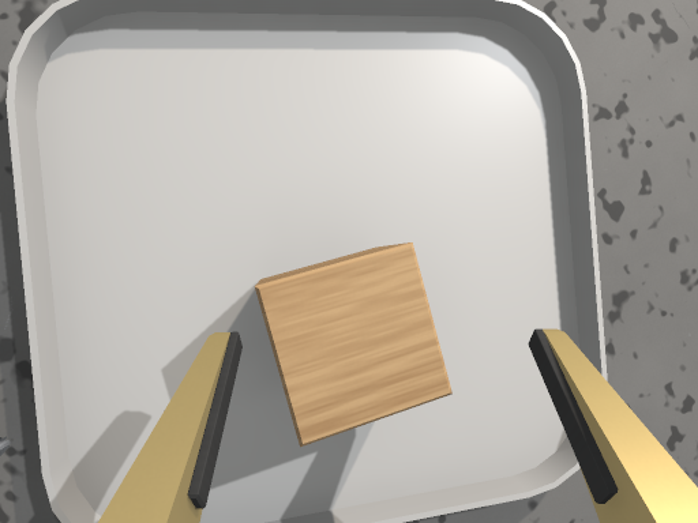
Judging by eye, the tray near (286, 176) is 6.1 inches from the camera.
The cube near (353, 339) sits 4.4 inches from the camera.
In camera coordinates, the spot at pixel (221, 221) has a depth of 5.9 inches.
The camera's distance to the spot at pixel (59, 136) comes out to 5.5 inches.
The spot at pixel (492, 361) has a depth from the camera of 6.6 inches.
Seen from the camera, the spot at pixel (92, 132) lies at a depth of 5.6 inches.
